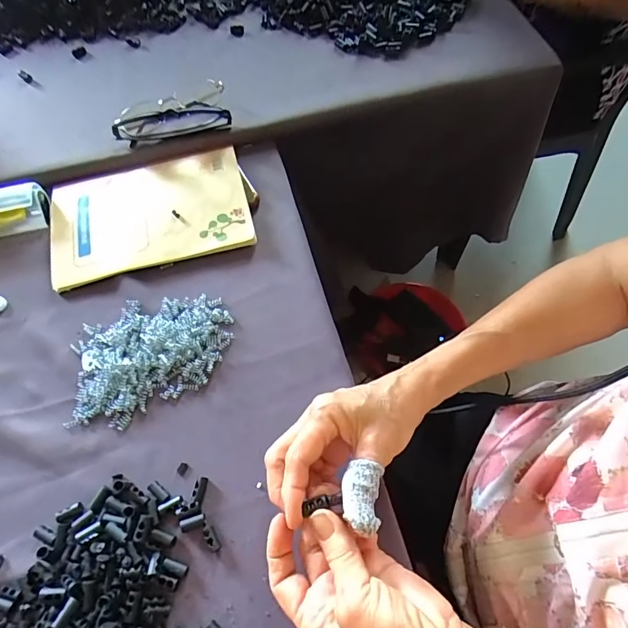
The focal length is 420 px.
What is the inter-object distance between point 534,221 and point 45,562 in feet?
3.46

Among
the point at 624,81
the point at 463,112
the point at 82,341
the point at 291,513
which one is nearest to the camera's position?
the point at 291,513

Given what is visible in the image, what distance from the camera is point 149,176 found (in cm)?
47.1

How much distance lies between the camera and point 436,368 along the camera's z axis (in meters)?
0.31

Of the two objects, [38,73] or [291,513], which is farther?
[38,73]

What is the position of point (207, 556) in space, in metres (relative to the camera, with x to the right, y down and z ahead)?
(-0.079, 0.181, 0.310)

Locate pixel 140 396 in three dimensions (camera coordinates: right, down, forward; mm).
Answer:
(-152, 72, 365)

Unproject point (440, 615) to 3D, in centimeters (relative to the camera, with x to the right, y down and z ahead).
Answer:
(7.0, 16.6, 22.9)

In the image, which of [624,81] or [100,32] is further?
[624,81]

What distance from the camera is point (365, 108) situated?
0.48m

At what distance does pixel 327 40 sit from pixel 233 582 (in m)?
0.63

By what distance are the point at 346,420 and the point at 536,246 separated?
0.95m

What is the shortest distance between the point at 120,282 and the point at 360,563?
0.34 m

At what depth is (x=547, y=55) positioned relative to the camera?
0.51 metres

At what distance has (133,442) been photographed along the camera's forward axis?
351 millimetres

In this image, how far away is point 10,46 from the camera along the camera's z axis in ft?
1.94

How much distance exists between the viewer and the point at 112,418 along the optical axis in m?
0.36

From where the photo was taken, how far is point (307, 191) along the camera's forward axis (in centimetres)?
61.5

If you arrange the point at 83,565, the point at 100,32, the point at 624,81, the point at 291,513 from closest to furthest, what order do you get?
the point at 291,513 < the point at 83,565 < the point at 100,32 < the point at 624,81

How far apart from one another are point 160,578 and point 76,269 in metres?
0.30

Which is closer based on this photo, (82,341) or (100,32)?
(82,341)

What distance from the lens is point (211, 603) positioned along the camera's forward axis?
0.981 ft

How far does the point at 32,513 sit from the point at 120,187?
0.33 meters
